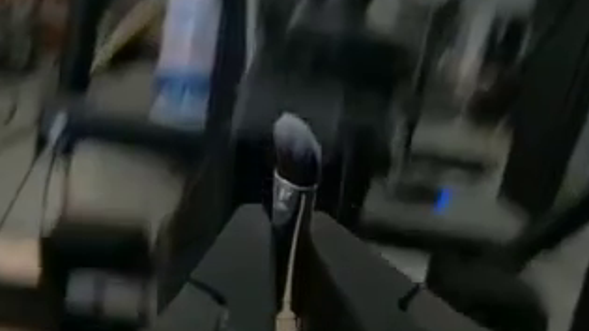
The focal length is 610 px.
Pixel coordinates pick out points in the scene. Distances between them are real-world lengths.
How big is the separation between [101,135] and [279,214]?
2.663 ft

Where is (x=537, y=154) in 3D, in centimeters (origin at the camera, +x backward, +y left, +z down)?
(-389.1, -148.9, -7.6)

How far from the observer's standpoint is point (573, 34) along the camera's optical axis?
3.728m

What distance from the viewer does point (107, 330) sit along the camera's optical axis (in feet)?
1.820

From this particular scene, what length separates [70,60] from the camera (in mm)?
902

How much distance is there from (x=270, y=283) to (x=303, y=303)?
1.8cm

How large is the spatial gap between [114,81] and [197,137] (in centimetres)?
24.7

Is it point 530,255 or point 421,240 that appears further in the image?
point 421,240

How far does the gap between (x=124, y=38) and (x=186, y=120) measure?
0.240 metres

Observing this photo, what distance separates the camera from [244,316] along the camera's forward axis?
0.223ft

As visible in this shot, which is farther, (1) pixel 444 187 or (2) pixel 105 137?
(1) pixel 444 187

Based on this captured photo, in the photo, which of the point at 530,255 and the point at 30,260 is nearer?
the point at 530,255

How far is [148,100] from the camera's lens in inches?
36.53

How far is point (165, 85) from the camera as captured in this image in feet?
2.784

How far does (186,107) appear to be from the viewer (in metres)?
0.843

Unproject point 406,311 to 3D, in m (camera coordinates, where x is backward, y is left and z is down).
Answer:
(-0.071, -0.012, 0.016)

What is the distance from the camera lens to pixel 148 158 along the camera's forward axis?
2.804 ft

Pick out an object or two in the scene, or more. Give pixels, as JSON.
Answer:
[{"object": "makeup brush", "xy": [290, 193]}]
